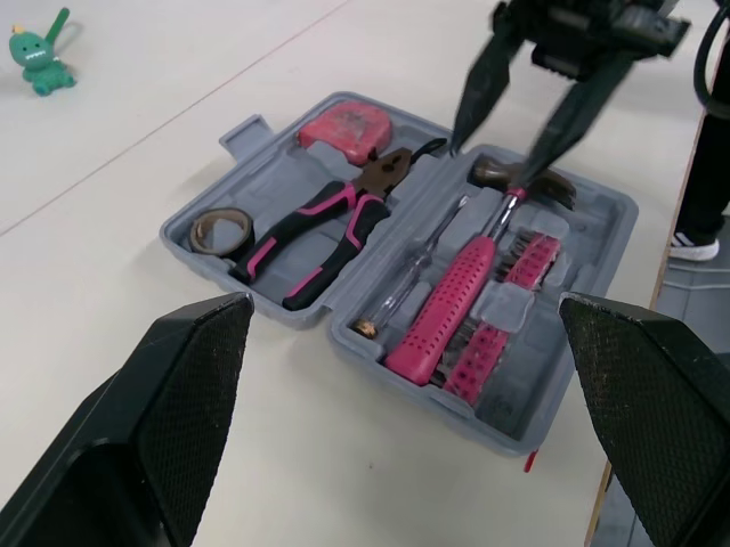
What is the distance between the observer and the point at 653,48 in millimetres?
188

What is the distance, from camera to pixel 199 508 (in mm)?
72

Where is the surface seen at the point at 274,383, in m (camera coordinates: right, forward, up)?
(-0.049, 0.240, -0.059)

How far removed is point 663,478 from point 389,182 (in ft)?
0.87

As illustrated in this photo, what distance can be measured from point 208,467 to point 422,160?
0.29 metres

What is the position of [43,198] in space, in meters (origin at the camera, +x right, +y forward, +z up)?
(-0.236, 0.325, 0.055)

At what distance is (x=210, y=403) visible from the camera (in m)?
0.08

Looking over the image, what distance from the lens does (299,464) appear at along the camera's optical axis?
0.21 m

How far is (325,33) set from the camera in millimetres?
478

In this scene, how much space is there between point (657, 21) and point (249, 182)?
0.25m

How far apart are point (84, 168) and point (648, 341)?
393mm

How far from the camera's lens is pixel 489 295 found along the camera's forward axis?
0.26 m

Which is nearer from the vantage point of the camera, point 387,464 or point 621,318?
point 621,318

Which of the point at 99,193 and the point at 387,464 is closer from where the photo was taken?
the point at 387,464

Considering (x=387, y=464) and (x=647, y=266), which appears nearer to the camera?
(x=387, y=464)

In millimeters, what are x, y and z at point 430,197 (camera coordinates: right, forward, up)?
(43, 303, 51)

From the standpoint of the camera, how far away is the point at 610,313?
0.09 metres

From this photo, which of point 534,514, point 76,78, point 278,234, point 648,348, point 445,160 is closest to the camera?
point 648,348

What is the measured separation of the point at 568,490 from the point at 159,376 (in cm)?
21.1

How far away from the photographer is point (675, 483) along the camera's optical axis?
0.213 ft

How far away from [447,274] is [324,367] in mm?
91

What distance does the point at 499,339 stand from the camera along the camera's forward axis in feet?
0.79

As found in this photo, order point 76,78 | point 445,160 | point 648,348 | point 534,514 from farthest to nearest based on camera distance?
1. point 76,78
2. point 445,160
3. point 534,514
4. point 648,348
